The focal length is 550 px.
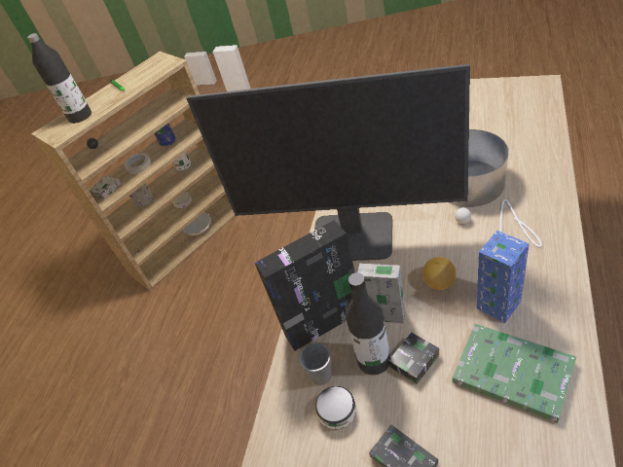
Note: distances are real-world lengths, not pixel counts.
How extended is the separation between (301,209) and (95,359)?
4.269 feet

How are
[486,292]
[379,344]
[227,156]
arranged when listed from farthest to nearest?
[227,156]
[486,292]
[379,344]

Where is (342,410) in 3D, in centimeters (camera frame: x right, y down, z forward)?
(6.4, 36.9, 114.3)

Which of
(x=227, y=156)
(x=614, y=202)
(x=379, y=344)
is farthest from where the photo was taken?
(x=614, y=202)

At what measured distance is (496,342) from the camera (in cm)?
119.2

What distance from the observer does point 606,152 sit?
2.48m

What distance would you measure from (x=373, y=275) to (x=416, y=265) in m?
0.26

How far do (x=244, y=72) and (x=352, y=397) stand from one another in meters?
2.04

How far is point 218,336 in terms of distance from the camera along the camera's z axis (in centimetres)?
220.0

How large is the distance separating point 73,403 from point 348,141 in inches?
62.23

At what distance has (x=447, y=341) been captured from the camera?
124.2 cm

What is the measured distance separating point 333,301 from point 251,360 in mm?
940

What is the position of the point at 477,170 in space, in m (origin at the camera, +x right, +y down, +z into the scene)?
(0.484, -0.183, 1.593)

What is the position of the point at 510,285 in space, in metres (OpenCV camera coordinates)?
(0.418, 0.109, 1.150)

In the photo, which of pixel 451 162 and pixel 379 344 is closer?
pixel 379 344

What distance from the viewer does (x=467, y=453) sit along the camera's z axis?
1.07 m

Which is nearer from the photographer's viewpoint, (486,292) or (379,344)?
(379,344)

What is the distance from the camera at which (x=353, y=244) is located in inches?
58.38

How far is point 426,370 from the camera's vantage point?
1.20 meters

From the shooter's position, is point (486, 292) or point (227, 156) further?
point (227, 156)

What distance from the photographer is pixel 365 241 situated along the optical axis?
1.48 metres

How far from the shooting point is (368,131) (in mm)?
1238

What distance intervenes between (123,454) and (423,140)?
151.9 cm
